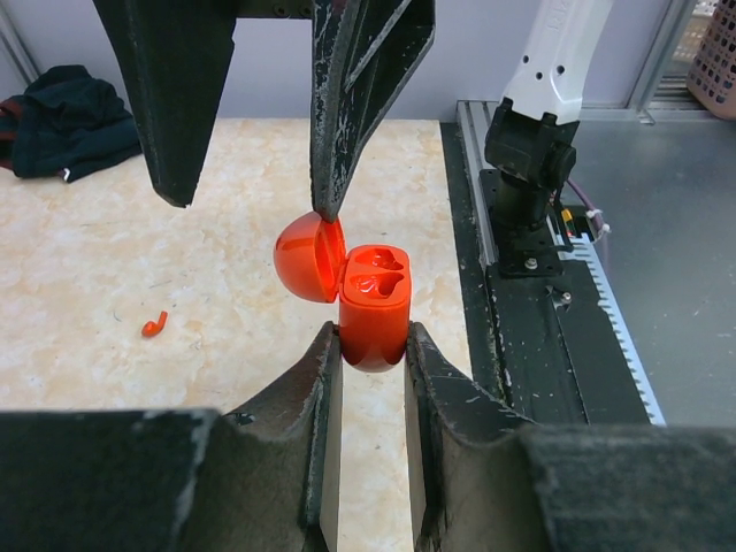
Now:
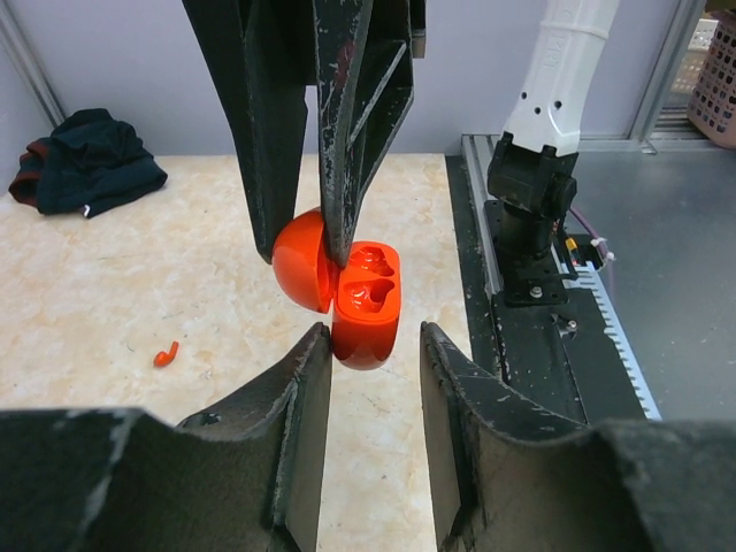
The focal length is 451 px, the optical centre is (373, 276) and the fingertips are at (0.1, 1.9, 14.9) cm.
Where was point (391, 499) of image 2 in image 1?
[385, 469]
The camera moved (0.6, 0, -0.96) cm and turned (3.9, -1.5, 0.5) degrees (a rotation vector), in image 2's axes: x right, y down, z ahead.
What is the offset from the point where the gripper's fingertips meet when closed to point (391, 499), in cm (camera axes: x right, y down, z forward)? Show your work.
Match in image 1: (385, 469)
Lens distortion: small
With the camera's turn undone = (385, 469) rotated by (-3.9, 1.5, -0.5) degrees = (399, 507)
Disparity in x = 399 - 391 = 8 px, too small to triangulate
Depth ≈ 35.6 cm
Right of the camera = (x - centre x) * depth / focal length = (391 - 373) * 35.6 / 451 = 1.4 cm
Down from the camera = (y - centre y) * depth / focal length = (499 - 276) * 35.6 / 451 = 17.6 cm
From the fingertips = (right, down, depth) - fingertips = (1.4, 17.6, 35.6) - (0.1, 1.9, 14.9) = (1.3, 15.7, 20.7) cm
Would closing now pinch that exact spot? no
